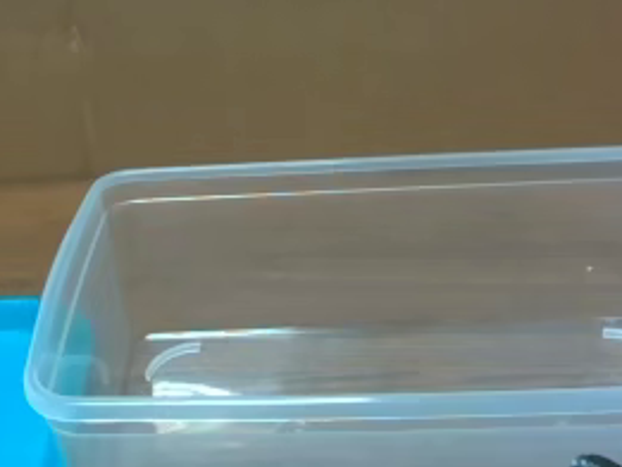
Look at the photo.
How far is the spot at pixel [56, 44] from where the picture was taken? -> 56.7 cm.
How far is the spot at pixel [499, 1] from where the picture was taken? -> 57.3 cm.
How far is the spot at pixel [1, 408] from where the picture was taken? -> 37.2 cm.
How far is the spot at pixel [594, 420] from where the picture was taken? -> 25.2 cm.
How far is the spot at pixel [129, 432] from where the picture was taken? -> 24.8 cm.
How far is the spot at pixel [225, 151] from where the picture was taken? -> 62.1 cm.
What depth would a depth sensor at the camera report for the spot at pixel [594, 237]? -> 42.6 cm.
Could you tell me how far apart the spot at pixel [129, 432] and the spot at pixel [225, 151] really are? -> 39.5 cm.
